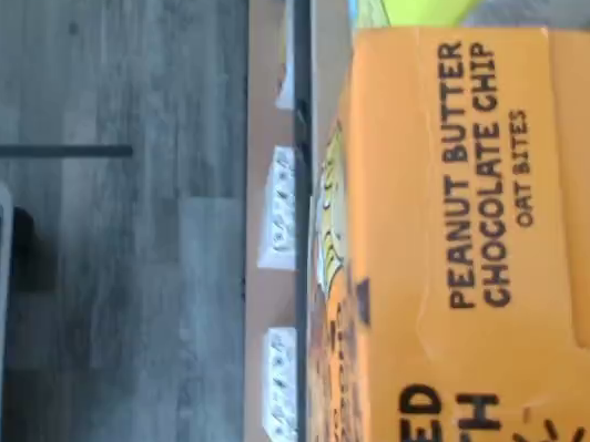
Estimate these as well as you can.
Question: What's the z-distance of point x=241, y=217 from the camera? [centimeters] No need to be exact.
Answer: 101 centimeters or so.

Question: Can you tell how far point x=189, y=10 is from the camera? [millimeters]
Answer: I'd say 1065 millimeters.

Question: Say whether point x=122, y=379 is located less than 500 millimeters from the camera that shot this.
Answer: No

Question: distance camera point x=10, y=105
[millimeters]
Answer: The camera is 1006 millimeters from point x=10, y=105.

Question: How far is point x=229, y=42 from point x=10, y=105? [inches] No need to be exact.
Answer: approx 14 inches

